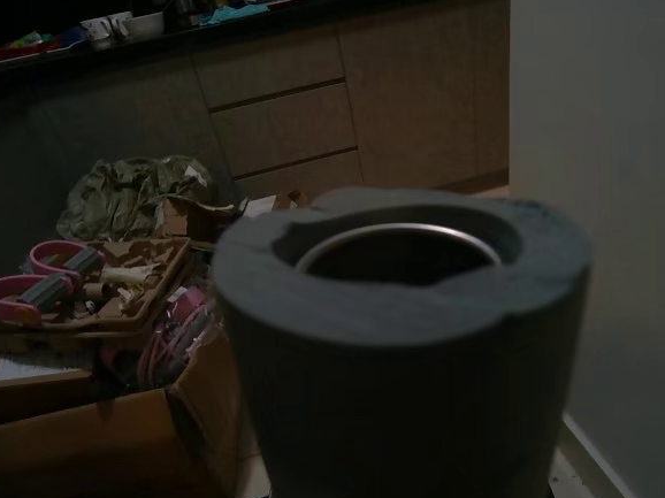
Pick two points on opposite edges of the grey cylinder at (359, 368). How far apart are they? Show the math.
True size ≈ 4.8 cm
Edge pixels: (238, 368), (572, 368)
Apparent size = 572 - 238 = 334 px
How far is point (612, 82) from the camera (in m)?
0.494
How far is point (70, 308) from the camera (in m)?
0.821
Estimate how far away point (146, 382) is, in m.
0.818
